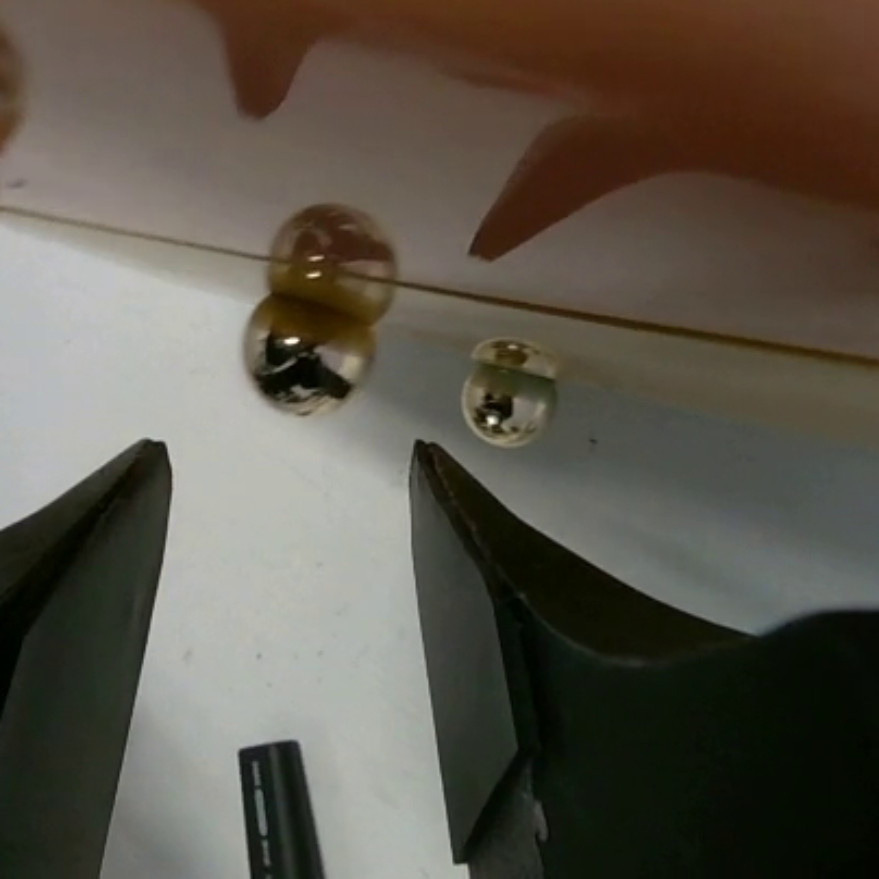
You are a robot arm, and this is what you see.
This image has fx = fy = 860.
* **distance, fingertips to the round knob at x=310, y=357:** 2cm
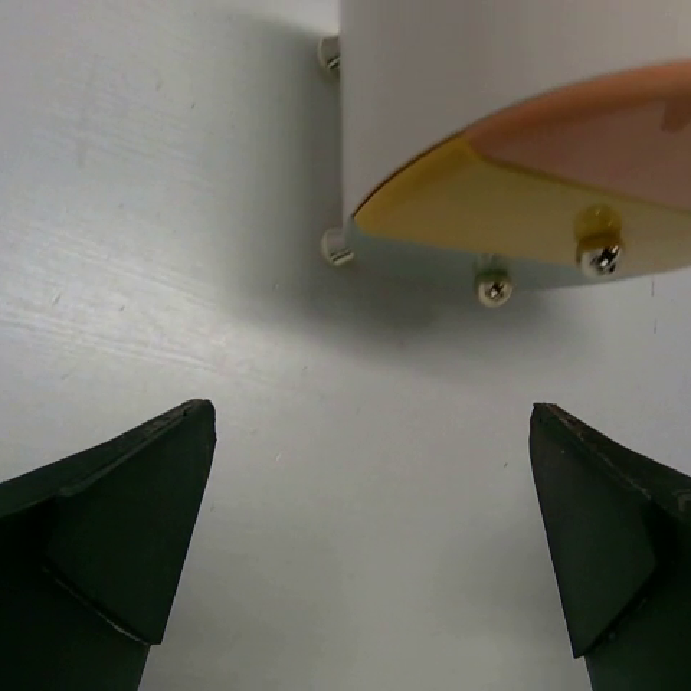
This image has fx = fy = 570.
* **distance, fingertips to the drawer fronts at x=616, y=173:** 12cm
